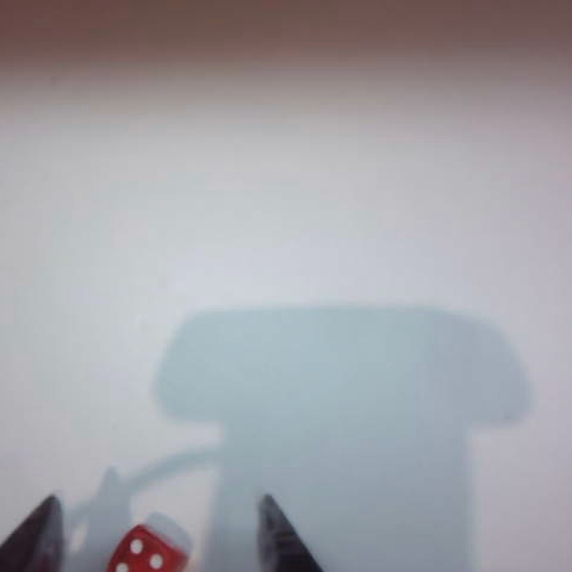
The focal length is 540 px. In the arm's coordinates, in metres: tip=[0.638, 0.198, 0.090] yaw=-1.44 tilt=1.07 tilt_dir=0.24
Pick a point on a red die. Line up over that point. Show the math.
Red die: at (147, 552)
Spot straight below the gripper: (199, 517)
Error right in the picture ≈ -0.008 m
Error up in the picture ≈ -0.007 m
Picture right, in the arm's axes = (cos(yaw), sin(yaw)) = (cos(-1.44), sin(-1.44)) = (0.130, -0.991)
Picture up, in the arm's axes = (-sin(yaw), cos(yaw)) = (0.991, 0.130)
Move = error right × picture right + error up × picture up = -0.008 × (0.130, -0.991) + (-0.007) × (0.991, 0.130) = (-0.008, 0.007) m
Target = tip + move = (0.638, 0.198) + (-0.008, 0.007) = (0.630, 0.205) m
Distance to move = √((-0.008)² + 0.007²) = 0.011 m
Already lined up (within 0.02 m)? 0.011 < 0.02, so yes
